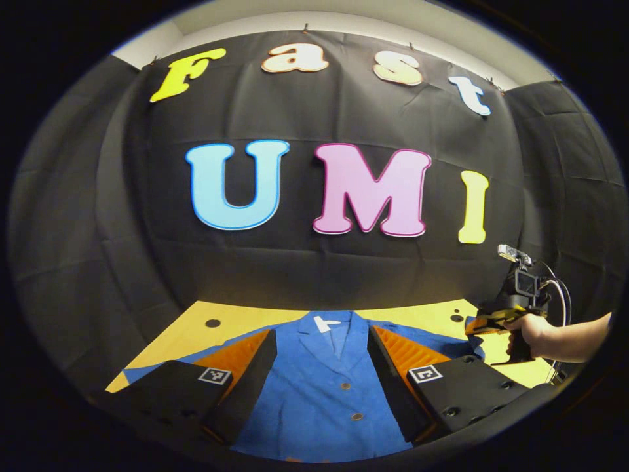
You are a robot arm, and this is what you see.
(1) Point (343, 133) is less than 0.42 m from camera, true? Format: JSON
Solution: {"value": false}
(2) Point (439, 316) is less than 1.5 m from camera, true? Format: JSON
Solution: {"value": true}
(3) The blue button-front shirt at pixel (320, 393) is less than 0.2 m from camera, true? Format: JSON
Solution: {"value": false}
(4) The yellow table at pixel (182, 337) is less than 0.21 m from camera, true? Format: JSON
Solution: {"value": false}
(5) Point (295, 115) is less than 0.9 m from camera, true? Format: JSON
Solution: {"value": true}
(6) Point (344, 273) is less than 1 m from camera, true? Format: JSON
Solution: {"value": true}
